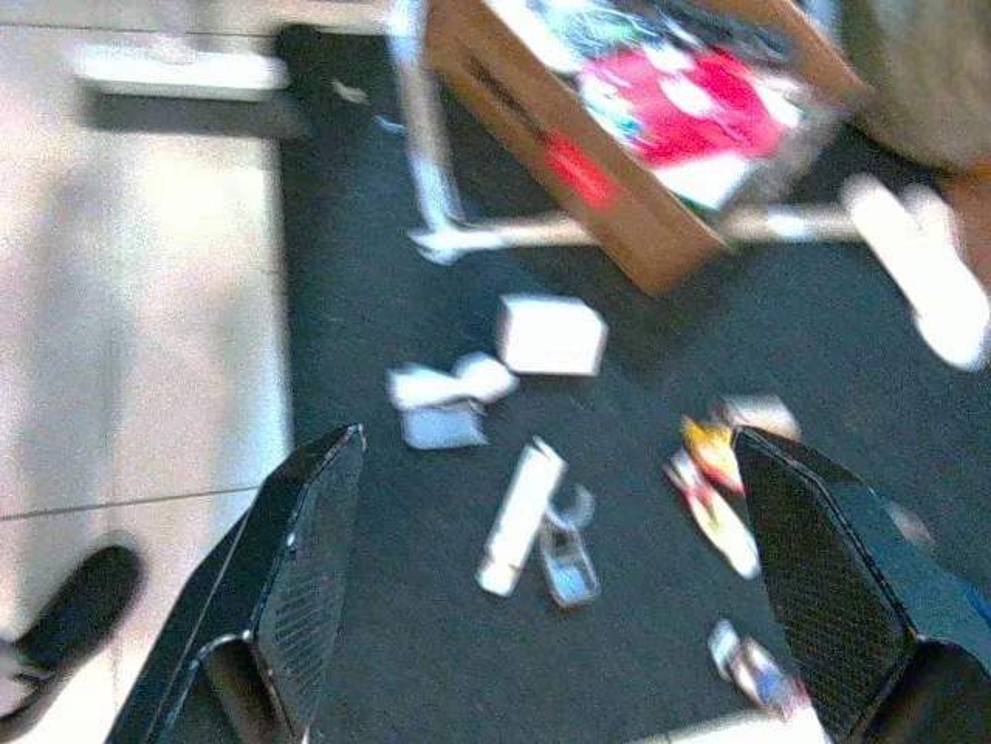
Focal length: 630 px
**Question:** Which horizontal direction in the image must a gripper holding the black shoe go to deliver it to the white tube, left or right?
**Answer:** right

**Question:** Seen by the camera, which item is not farther right, the black shoe or the white tube?
**Answer:** the black shoe

**Question:** Turn the image a quarter turn counterclockwise. Which of the white tube or the black shoe would then be further right?
**Answer:** the black shoe

